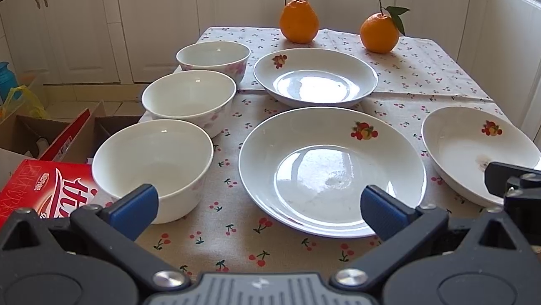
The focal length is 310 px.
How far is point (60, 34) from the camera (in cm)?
133.6
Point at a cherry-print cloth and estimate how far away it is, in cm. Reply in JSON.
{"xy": [225, 235], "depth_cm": 25.1}
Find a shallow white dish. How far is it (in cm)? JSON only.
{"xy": [306, 163], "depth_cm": 31.9}
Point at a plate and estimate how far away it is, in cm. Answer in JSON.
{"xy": [301, 77], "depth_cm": 49.5}
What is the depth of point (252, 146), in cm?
31.0
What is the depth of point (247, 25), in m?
1.286
